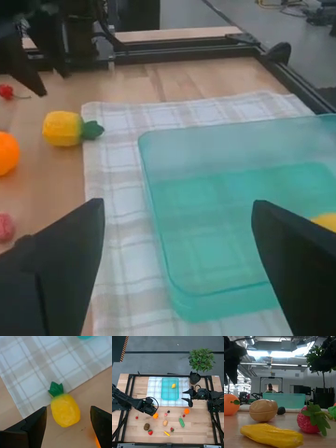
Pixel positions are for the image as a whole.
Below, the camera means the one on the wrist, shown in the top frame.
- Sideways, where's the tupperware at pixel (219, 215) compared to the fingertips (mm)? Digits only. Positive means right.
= +65
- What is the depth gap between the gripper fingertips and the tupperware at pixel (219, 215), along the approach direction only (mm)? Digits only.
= 207
